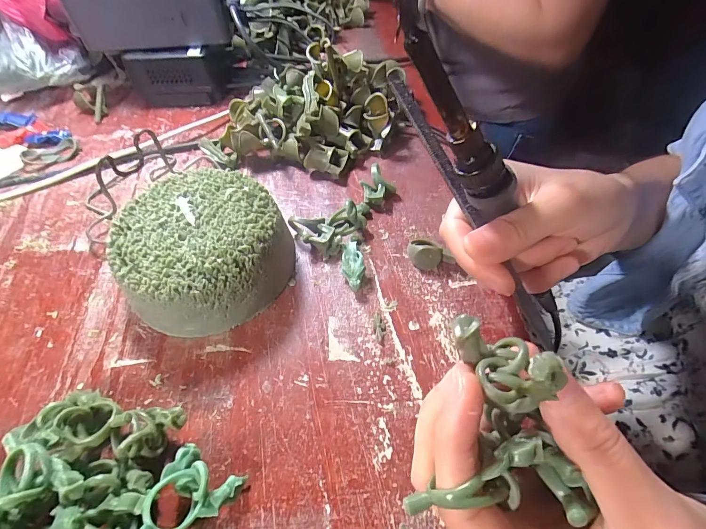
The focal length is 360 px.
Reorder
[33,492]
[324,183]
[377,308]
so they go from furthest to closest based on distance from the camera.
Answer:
[324,183]
[377,308]
[33,492]

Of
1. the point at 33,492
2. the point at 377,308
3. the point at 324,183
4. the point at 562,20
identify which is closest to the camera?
the point at 33,492

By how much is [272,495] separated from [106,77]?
0.455 m

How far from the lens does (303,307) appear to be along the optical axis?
23.6 centimetres

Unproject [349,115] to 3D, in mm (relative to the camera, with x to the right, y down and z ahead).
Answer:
(-3, -132, 318)

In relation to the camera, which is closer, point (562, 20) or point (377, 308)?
point (377, 308)

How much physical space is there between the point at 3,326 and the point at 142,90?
248 mm

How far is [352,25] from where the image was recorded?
0.465 meters

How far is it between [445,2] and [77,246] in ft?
1.526

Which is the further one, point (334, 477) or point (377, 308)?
point (377, 308)

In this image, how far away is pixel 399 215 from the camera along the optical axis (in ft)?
0.927

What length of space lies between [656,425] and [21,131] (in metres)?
0.583

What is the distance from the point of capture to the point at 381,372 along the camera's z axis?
0.692ft

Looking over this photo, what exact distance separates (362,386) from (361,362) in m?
0.014

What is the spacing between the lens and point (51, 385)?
0.675 ft

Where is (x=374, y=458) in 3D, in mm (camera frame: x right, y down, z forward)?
(11, 100, 185)

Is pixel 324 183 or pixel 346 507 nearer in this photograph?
pixel 346 507

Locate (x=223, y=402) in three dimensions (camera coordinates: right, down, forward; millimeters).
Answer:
(-72, 77, 201)

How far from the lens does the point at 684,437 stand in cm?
25.2

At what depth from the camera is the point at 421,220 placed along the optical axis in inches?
11.01

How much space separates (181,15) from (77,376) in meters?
0.299

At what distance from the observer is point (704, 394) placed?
9.68 inches

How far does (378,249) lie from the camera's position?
0.263 meters
